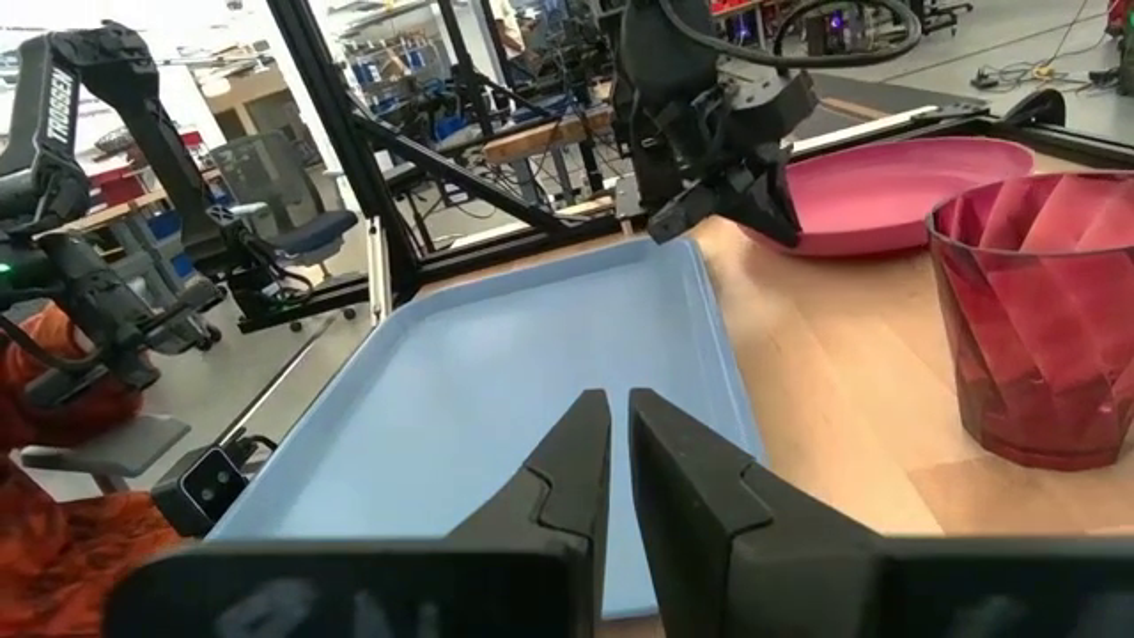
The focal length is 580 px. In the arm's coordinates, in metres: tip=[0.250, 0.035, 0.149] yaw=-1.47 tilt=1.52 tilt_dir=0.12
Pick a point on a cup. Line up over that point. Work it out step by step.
Cup: pixel (1033, 236)
Spot straight below the gripper: below the picture
Offset right in the picture: about 0.197 m
Offset up in the picture: about 0.170 m
Picture right, in the arm's axes = (cos(yaw), sin(yaw)) = (cos(-1.47), sin(-1.47)) = (0.101, -0.995)
Picture up, in the arm's axes = (-sin(yaw), cos(yaw)) = (0.995, 0.101)
Move = offset right * picture right + offset up * picture up = 0.197 * (0.101, -0.995) + 0.170 * (0.995, 0.101) = (0.189, -0.179) m
Goal = tip + move = (0.250, 0.035) + (0.189, -0.179) = (0.439, -0.144) m
Distance to move = sqrt(0.189^2 + (-0.179)^2) = 0.260 m
Already lined up (within 0.02 m)? 0.260 >= 0.02, so no
